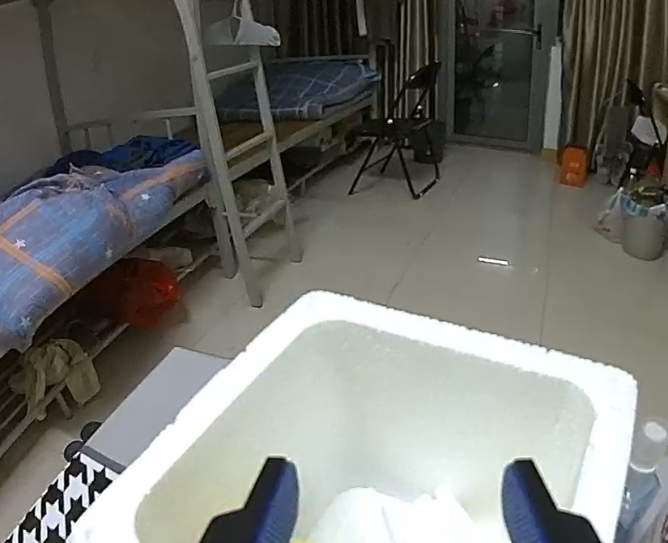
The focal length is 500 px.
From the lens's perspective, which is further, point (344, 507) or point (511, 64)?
point (511, 64)

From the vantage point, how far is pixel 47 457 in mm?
1326

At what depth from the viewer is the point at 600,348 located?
1553 mm

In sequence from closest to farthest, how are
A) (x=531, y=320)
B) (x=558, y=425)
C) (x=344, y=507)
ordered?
(x=558, y=425) < (x=344, y=507) < (x=531, y=320)

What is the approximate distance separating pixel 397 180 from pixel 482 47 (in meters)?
1.34

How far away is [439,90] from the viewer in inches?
140.79

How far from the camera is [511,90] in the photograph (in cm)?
340.1

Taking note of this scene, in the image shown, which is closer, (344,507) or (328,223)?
(344,507)

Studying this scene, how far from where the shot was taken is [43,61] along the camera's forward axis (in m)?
1.99

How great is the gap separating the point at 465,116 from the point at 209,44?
2.39m

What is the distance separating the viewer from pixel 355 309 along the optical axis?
25.2cm

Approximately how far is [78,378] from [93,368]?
0.08m

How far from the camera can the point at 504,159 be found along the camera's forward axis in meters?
3.40

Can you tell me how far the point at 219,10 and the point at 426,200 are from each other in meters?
1.55

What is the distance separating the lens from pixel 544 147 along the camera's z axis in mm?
3414

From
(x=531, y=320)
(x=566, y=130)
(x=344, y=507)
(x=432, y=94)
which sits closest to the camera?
(x=344, y=507)

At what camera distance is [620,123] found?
8.603 ft

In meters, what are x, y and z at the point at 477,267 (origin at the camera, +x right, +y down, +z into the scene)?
(0.615, -0.026, 2.087)

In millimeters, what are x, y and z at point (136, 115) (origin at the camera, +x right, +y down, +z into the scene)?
(-874, -699, 1993)

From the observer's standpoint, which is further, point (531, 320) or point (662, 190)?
point (662, 190)

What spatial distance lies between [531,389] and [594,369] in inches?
1.19

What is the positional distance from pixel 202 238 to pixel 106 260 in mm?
1054

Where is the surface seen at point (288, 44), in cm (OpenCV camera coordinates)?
(-40.4, -182.6, 370.5)
